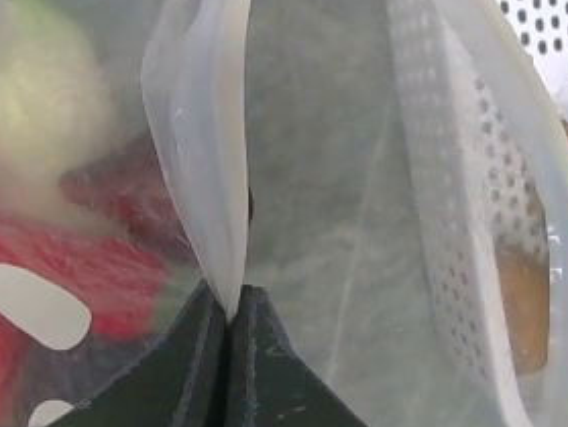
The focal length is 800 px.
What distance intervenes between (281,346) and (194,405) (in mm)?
24

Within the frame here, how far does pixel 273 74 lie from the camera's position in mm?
373

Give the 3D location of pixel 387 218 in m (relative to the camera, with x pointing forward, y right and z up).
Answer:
(0.403, 0.052, -0.003)

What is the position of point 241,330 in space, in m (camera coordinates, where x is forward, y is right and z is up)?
(0.118, -0.006, -0.017)

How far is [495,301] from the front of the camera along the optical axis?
327 mm

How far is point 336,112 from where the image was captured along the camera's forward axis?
15.24 inches

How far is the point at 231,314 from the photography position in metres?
0.127

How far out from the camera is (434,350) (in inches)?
16.59

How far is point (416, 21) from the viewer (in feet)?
1.178

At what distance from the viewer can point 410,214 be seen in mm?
408

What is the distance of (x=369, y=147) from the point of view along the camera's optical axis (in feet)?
1.299

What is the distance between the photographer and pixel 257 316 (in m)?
0.123

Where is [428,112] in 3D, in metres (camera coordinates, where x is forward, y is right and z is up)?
(0.363, 0.065, 0.046)
